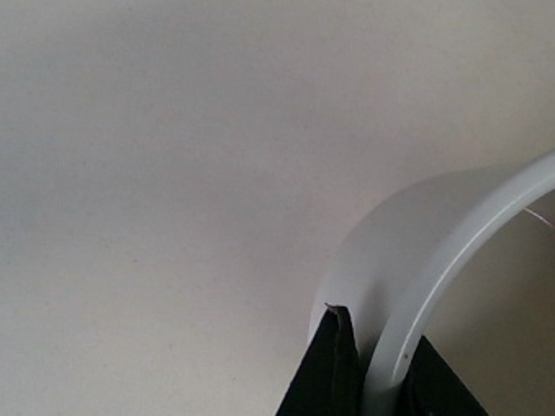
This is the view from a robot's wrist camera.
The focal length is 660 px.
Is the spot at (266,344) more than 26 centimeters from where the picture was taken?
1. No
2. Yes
1
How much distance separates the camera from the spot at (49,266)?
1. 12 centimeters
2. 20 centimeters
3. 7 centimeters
2
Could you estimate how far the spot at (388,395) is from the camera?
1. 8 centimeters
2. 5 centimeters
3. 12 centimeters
1
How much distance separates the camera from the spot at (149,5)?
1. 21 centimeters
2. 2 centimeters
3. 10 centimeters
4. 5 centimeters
1
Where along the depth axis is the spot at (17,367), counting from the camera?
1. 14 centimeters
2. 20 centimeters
2
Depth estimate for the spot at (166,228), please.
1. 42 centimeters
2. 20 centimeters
2
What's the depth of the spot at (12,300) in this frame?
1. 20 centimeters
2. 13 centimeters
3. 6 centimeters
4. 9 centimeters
1
